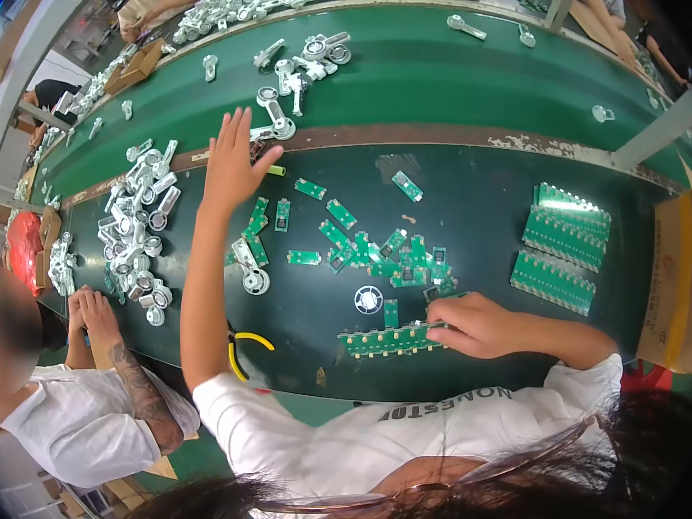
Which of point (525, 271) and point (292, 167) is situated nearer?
point (525, 271)

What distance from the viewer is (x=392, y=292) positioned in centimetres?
36.9

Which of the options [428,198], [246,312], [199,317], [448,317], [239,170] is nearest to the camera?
[448,317]

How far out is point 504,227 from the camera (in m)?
0.35

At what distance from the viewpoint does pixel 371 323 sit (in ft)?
1.23

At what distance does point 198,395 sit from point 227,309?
174 millimetres

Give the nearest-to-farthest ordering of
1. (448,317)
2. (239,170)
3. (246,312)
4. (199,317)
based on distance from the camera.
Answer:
(448,317), (199,317), (239,170), (246,312)

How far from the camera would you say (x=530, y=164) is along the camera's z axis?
0.34 m

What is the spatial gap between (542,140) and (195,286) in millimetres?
586

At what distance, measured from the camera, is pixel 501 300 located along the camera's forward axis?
0.34 metres

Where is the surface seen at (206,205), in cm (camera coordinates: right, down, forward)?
(-18.0, -7.0, 30.8)

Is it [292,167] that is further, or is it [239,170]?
[292,167]

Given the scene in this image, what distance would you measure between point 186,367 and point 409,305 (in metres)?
0.32

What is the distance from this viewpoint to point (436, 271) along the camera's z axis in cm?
35.7

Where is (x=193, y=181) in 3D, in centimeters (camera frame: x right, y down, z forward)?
(-29.7, -15.4, 44.6)

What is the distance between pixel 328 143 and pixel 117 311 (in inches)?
23.86

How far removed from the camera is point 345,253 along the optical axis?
1.252ft

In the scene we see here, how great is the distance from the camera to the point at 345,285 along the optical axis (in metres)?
0.38

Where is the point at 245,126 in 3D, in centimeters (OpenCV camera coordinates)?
(-14.2, -19.1, 32.9)

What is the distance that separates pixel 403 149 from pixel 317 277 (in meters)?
0.23

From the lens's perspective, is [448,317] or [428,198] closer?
[448,317]

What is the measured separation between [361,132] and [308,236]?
189mm

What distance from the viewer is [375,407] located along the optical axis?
14.08 inches
